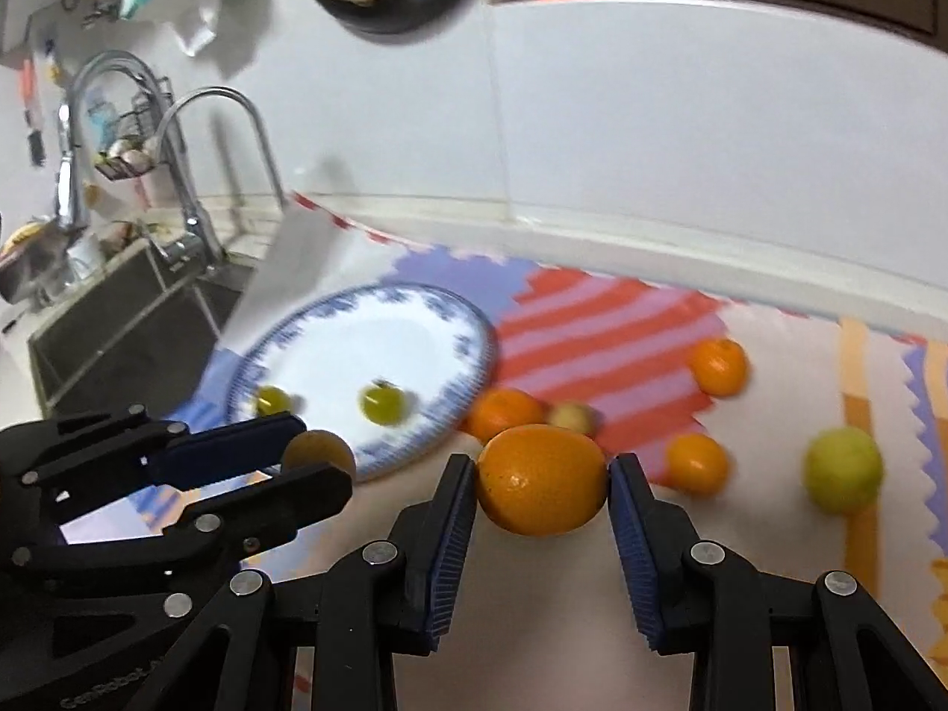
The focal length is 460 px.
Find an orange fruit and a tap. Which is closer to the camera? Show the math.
Orange fruit: pixel (541, 477), depth ≈ 11.1 cm
Tap: pixel (201, 241), depth ≈ 53.9 cm
Compare the depths: 11.1 < 53.9
Answer: orange fruit
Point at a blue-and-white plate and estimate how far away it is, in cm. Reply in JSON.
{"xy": [421, 339], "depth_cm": 36.0}
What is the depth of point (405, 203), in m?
0.47
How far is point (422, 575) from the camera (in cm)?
7.3
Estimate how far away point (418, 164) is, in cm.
43.2
